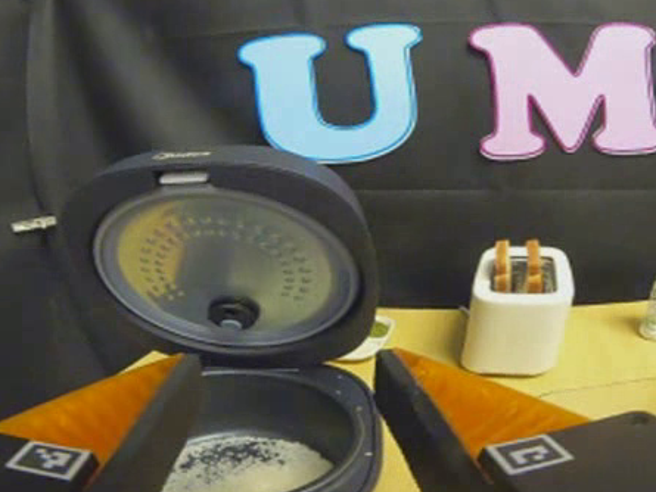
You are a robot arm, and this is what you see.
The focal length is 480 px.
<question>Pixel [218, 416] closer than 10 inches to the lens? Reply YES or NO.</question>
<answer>NO</answer>
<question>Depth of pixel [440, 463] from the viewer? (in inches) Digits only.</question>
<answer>3.9</answer>
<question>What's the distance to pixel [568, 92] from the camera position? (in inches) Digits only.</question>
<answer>27.8</answer>
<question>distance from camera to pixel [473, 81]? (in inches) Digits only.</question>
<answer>29.7</answer>
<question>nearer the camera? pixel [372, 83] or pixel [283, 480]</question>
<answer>pixel [283, 480]</answer>
